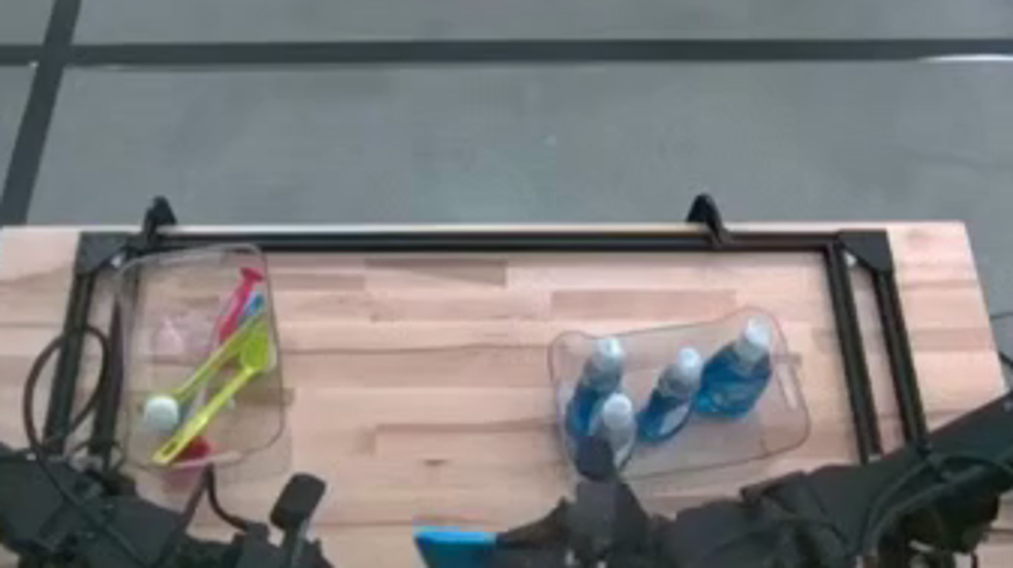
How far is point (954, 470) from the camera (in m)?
0.647
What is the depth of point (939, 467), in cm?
65.1
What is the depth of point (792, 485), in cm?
67.1
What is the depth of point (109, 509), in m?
0.643
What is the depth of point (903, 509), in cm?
65.1
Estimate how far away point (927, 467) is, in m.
0.653
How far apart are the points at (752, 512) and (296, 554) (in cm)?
34.1
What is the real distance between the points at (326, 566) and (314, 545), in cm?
2.0
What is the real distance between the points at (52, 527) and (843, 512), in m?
0.566
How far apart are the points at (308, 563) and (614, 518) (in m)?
0.233
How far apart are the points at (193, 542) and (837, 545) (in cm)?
46.1
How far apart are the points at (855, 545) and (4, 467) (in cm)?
61.1
